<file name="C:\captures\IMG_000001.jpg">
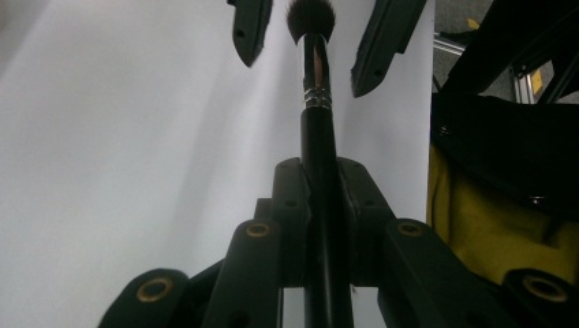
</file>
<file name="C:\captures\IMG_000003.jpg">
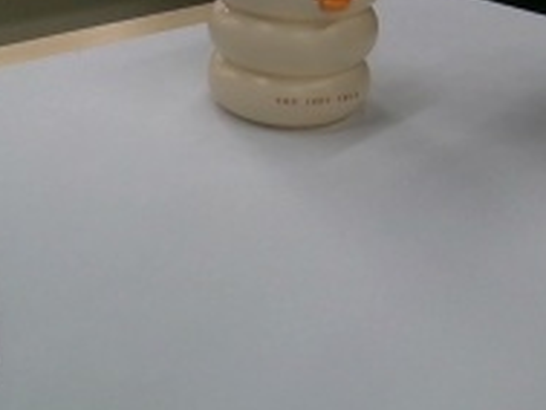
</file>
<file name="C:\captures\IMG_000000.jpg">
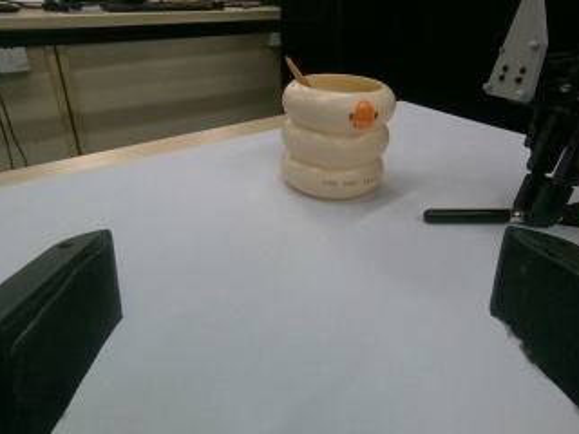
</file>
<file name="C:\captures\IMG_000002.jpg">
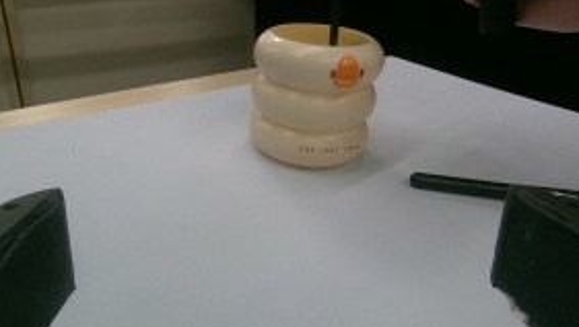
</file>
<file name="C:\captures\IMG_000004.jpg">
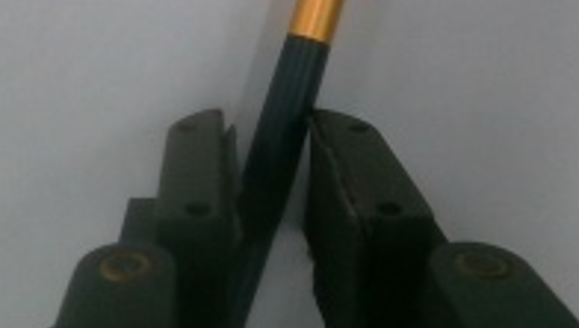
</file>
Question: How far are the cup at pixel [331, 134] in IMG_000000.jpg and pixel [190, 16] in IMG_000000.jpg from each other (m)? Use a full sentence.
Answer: The vector from the cup at pixel [331, 134] in IMG_000000.jpg to pixel [190, 16] in IMG_000000.jpg has a length of 1.094m.

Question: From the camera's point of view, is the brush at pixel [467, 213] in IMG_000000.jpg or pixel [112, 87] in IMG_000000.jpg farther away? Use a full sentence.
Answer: Seen from the camera, of pixel [112, 87] in IMG_000000.jpg and the brush at pixel [467, 213] in IMG_000000.jpg the further one is pixel [112, 87] in IMG_000000.jpg.

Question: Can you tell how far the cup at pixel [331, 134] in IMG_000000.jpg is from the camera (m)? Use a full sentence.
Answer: The camera's distance to the cup at pixel [331, 134] in IMG_000000.jpg comes out to 0.343m.

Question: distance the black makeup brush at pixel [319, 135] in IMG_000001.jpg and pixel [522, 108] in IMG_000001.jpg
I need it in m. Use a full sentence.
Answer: Between the black makeup brush at pixel [319, 135] in IMG_000001.jpg and pixel [522, 108] in IMG_000001.jpg, the distance is 0.380m.

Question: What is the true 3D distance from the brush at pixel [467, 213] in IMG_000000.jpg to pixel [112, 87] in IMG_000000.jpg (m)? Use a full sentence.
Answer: The brush at pixel [467, 213] in IMG_000000.jpg and pixel [112, 87] in IMG_000000.jpg are 1.440m apart.

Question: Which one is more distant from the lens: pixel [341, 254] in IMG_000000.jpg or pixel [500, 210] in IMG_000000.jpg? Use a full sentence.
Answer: Of pixel [341, 254] in IMG_000000.jpg and pixel [500, 210] in IMG_000000.jpg, the camera is farther from pixel [500, 210] in IMG_000000.jpg.

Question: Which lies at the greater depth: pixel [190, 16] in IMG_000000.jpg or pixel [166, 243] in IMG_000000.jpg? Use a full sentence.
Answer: Between pixel [190, 16] in IMG_000000.jpg and pixel [166, 243] in IMG_000000.jpg, the greater distance from the camera belongs to pixel [190, 16] in IMG_000000.jpg.

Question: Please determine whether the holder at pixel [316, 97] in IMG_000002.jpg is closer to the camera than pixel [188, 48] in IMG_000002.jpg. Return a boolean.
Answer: True

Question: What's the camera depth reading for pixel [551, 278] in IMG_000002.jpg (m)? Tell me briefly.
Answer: The camera is separated from pixel [551, 278] in IMG_000002.jpg by 0.081m.

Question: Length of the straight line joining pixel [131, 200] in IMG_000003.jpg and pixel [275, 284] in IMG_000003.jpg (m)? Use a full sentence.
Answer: As the crow flies, pixel [131, 200] in IMG_000003.jpg to pixel [275, 284] in IMG_000003.jpg is 0.090m.

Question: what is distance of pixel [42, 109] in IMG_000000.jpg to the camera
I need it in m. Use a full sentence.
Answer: The distance from the camera to pixel [42, 109] in IMG_000000.jpg is 1.291m.

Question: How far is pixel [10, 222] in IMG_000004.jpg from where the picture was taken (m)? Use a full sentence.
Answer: As far as I can tell, pixel [10, 222] in IMG_000004.jpg is 0.107m from the camera.

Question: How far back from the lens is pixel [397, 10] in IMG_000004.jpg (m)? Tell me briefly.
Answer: Pixel [397, 10] in IMG_000004.jpg appears at a camera distance of 0.114m.

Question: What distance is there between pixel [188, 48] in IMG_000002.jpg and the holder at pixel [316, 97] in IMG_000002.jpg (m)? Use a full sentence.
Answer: The estimated distance from the holder at pixel [316, 97] in IMG_000002.jpg to pixel [188, 48] in IMG_000002.jpg is 1.530m.

